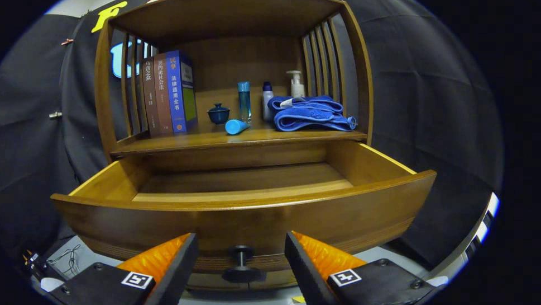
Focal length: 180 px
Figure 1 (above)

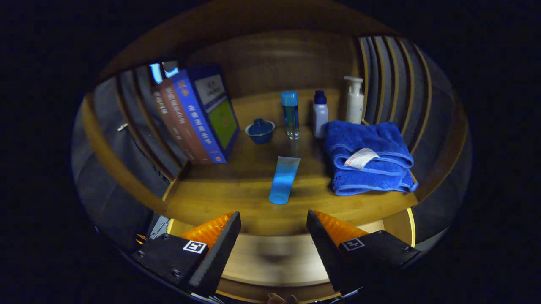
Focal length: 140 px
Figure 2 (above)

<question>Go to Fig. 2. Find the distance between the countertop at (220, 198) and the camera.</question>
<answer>roughly 24.4 centimeters</answer>
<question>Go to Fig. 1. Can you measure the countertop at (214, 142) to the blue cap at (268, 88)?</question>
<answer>roughly 31.6 centimeters</answer>
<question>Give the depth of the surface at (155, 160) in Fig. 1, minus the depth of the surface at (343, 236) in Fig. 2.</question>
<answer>31.9 centimeters</answer>
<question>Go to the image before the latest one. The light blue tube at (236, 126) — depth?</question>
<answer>roughly 36.1 centimeters</answer>
